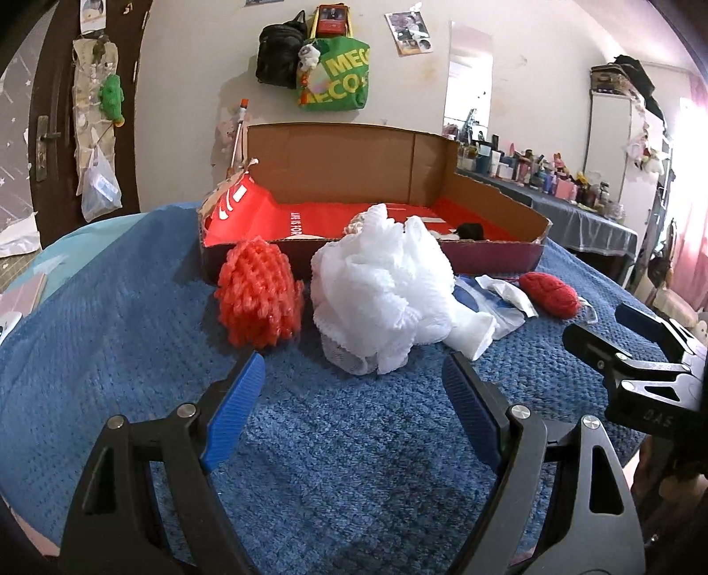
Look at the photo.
For this image, is the camera closer to the red yarn ball located at 549,294 or not, when compared with the spot at pixel 233,499? -> No.
Distance between the spot at pixel 329,299 and the red yarn ball located at 549,294 please
Give it in mm. Leave out the unit. -> 201
How much distance separates the camera from the cardboard box located at 487,261 (mm)? Leave out the unit. -> 250
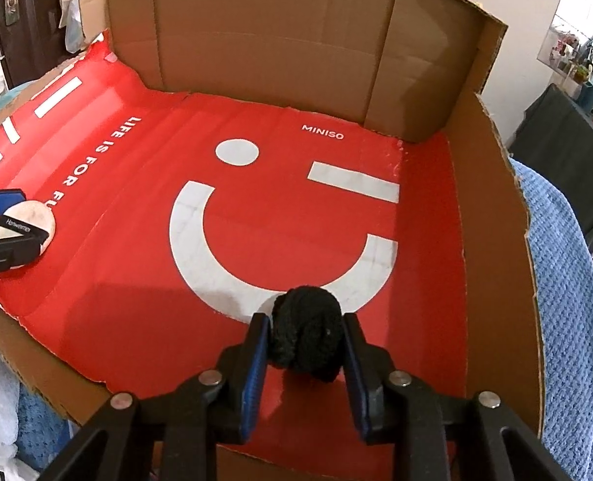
For this image, is the camera closer to the black knitted ball located at 308,340 or not, when compared with the spot at pixel 59,133? -> Yes.
Distance between the black knitted ball located at 308,340 and the liner located at 131,298 please
Give it in mm. Leave out the unit. -> 93
How much distance separates the camera from the liner located at 131,298 (mm)? Leave out the unit. -> 132
